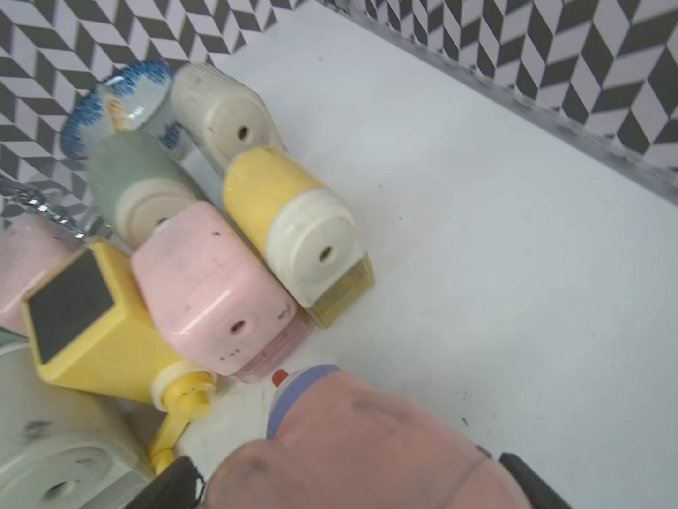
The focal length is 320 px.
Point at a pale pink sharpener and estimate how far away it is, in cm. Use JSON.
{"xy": [206, 302], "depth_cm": 13.5}
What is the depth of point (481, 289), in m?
0.194
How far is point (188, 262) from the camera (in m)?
0.144
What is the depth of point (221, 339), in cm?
14.4
